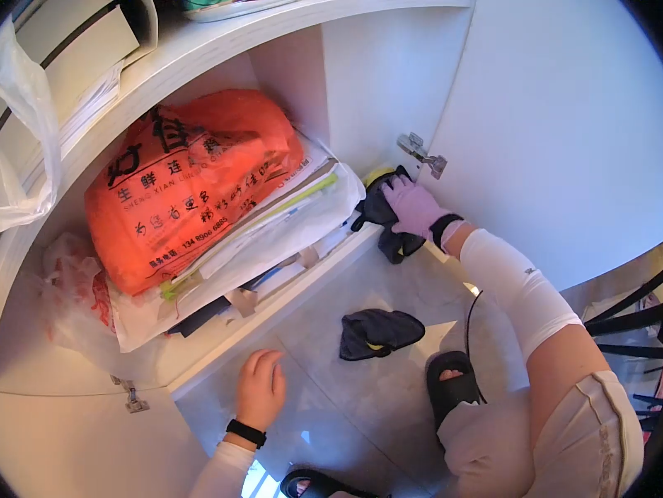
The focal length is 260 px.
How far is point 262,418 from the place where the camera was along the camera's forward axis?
0.33 metres

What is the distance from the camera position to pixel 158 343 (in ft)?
1.37

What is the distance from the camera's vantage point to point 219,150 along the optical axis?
247 millimetres

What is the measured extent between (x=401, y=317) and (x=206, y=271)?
0.41 m

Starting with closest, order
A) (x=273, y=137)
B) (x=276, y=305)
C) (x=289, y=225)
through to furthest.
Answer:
(x=273, y=137), (x=289, y=225), (x=276, y=305)

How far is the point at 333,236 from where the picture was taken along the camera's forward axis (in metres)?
0.49

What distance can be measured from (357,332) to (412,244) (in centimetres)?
25.0

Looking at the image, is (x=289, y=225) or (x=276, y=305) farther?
(x=276, y=305)

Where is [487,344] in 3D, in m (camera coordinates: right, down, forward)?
(0.383, 0.230, 0.507)

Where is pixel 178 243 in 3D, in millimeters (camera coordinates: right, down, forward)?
(-183, -7, 267)

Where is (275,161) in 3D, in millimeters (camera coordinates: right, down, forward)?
(-71, -112, 309)

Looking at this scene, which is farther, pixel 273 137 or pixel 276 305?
pixel 276 305

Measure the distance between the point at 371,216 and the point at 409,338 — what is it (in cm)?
28.5

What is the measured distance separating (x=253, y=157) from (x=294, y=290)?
0.930 feet

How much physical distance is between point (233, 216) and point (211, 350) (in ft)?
1.03

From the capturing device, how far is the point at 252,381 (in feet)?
1.12

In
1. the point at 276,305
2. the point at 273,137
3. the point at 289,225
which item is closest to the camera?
the point at 273,137

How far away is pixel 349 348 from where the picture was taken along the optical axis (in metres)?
0.52

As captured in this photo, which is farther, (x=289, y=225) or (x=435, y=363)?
(x=435, y=363)

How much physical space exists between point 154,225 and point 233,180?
10.8cm

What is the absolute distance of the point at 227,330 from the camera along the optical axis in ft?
1.49

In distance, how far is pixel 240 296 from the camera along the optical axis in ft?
1.26

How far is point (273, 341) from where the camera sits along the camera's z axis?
1.824ft
